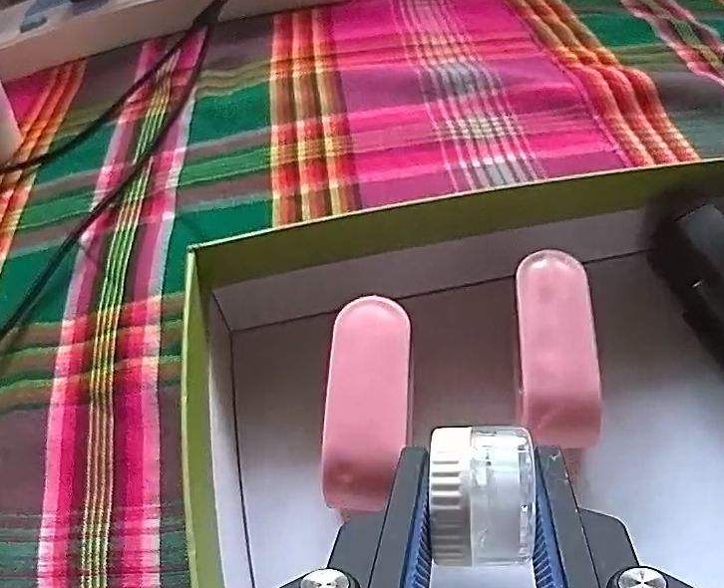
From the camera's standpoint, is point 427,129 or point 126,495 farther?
point 427,129

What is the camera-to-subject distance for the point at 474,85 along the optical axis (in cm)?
24.1

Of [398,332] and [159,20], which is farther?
[159,20]

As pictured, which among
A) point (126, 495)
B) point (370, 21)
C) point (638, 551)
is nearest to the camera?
point (638, 551)

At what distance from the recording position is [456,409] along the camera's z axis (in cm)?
15.2

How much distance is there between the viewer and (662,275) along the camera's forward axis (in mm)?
165

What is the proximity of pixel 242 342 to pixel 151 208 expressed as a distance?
79 millimetres

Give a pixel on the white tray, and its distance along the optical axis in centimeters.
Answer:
(678,510), 12.6 centimeters

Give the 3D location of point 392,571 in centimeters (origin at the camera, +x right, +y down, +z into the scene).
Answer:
(0.3, 3.9, 8.1)

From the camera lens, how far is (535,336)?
135 millimetres

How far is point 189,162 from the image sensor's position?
0.759 feet

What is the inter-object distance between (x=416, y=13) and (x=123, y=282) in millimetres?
205

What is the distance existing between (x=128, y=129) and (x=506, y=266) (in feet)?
0.607

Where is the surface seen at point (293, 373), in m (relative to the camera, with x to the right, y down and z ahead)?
(-0.019, 0.021, 0.164)

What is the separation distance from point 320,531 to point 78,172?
0.187 meters

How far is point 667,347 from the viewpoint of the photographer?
0.154 m

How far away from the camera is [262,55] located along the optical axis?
28.1cm

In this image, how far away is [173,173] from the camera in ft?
0.749
